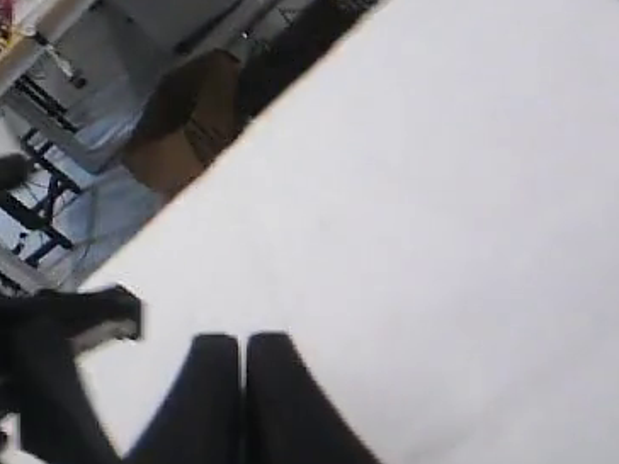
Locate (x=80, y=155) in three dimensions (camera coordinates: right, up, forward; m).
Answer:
(-0.861, 0.286, 3.075)

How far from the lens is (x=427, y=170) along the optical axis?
552mm

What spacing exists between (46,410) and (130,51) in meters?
3.509

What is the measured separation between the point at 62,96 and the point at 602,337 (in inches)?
148.06

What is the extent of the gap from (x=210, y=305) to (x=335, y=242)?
0.380 ft

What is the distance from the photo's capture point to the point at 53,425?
0.286 meters

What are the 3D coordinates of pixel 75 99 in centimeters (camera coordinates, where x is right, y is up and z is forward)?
(-107.5, 60.8, 373.8)

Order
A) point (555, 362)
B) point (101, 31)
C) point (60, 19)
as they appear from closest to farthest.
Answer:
point (555, 362) < point (60, 19) < point (101, 31)

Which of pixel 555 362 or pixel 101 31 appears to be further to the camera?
pixel 101 31

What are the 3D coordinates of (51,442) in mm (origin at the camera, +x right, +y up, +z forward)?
(-89, -72, 288)

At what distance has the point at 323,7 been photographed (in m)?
2.102

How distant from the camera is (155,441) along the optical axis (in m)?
0.088

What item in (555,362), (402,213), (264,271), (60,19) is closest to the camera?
(555,362)

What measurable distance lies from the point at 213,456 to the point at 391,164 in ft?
1.651

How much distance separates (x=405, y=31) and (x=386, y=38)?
0.79 inches

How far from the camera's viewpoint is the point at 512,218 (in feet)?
1.574

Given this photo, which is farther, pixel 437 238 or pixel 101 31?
pixel 101 31

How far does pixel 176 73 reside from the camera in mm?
2337

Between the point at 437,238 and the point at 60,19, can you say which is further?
the point at 60,19

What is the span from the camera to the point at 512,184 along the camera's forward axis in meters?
0.496

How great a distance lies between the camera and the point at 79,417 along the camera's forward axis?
0.283 meters

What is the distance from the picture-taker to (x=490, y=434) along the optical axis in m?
0.410

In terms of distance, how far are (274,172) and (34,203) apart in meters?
2.424
